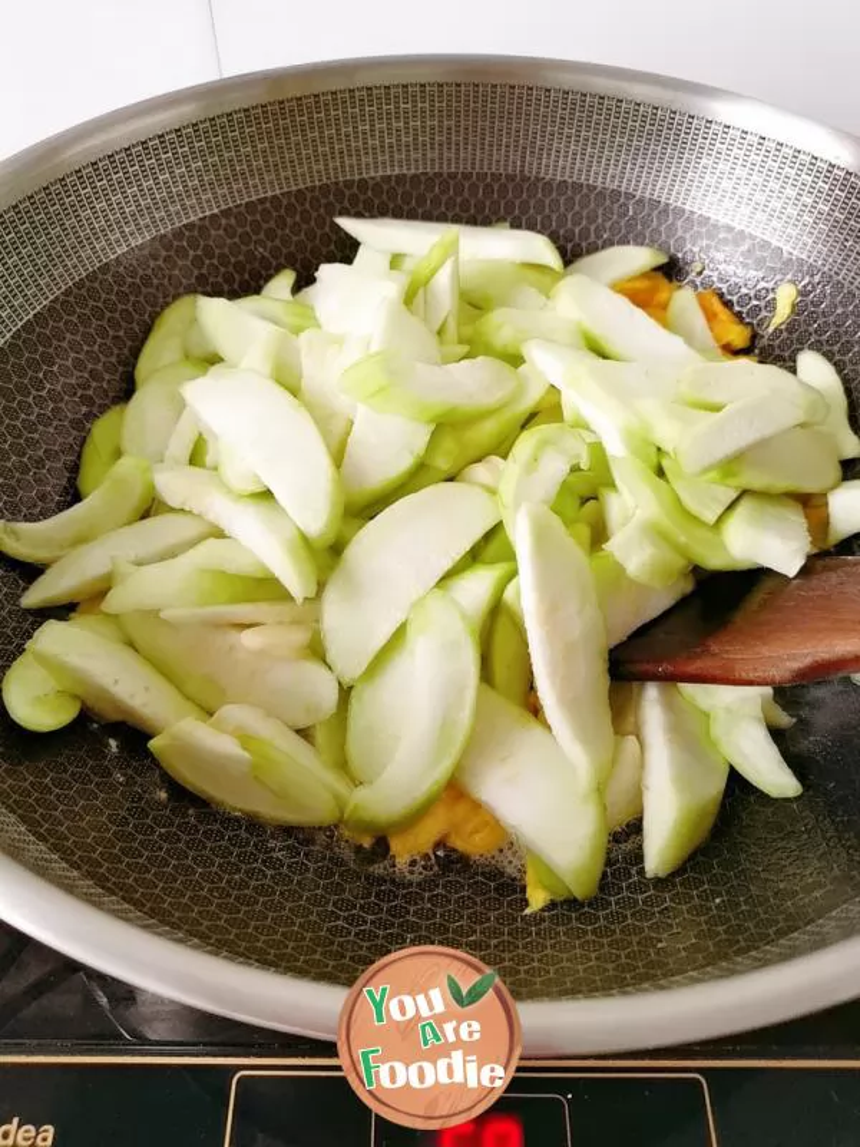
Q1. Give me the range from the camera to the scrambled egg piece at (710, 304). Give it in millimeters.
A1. 579 mm.

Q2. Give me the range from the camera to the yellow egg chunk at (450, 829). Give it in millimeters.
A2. 479 mm.

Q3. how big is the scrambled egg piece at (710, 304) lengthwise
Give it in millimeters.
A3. 54 mm.

